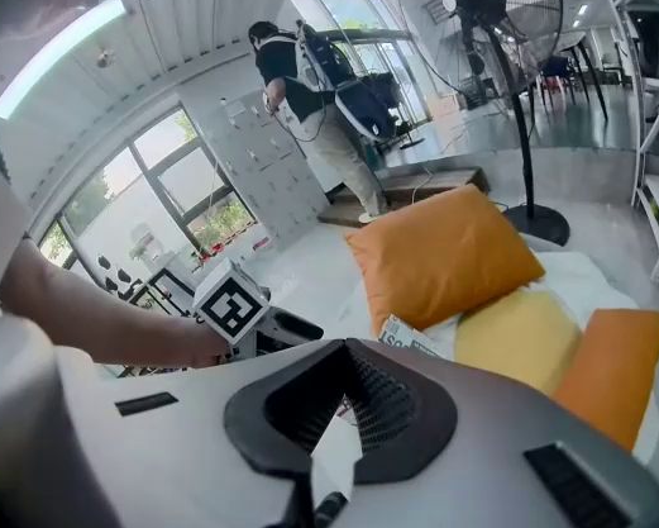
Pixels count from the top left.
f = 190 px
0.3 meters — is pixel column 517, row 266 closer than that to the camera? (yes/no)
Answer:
No
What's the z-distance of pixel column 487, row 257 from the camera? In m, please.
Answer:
0.41 meters
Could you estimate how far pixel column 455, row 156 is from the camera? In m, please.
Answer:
1.17 meters
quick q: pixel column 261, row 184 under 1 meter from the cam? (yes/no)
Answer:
No
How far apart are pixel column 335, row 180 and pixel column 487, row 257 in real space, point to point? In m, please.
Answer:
2.44 meters
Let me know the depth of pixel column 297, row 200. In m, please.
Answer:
2.44 meters
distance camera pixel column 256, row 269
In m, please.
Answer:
2.48 meters
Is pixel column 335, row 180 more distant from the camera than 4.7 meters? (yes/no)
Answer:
No
